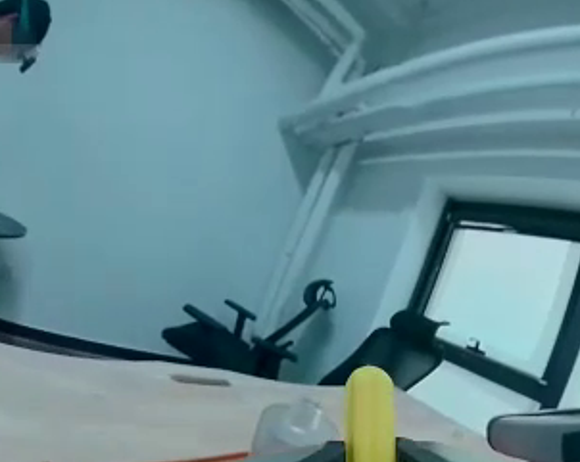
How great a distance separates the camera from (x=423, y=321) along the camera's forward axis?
117.9cm

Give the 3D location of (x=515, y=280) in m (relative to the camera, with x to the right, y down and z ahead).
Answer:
(1.147, 0.212, 1.194)

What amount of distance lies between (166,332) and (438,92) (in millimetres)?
1825

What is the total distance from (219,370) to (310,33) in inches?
103.81

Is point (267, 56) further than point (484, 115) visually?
Yes

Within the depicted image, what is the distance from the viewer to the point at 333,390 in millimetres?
680

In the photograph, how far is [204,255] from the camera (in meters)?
2.092

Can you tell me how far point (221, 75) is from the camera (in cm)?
204.7

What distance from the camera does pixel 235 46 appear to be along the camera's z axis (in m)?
2.063

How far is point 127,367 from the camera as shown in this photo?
46.7 centimetres

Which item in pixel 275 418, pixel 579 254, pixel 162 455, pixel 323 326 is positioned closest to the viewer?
pixel 275 418

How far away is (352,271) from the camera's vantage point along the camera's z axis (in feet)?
5.787

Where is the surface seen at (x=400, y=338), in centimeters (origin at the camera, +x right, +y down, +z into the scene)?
(51.4, 50.2, 123.4)

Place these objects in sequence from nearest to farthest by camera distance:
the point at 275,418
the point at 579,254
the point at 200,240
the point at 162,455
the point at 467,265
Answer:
the point at 275,418, the point at 162,455, the point at 579,254, the point at 467,265, the point at 200,240

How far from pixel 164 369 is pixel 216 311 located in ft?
5.585

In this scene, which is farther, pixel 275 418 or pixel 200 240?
pixel 200 240

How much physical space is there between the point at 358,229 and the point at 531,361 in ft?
4.234

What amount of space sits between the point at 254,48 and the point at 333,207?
1338 mm

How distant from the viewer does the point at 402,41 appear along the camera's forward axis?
90.01 inches

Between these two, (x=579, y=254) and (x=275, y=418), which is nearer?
(x=275, y=418)

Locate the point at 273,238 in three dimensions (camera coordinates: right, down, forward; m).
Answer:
(-0.130, 0.059, 2.347)

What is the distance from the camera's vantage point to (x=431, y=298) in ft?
5.099

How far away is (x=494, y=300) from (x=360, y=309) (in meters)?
0.752
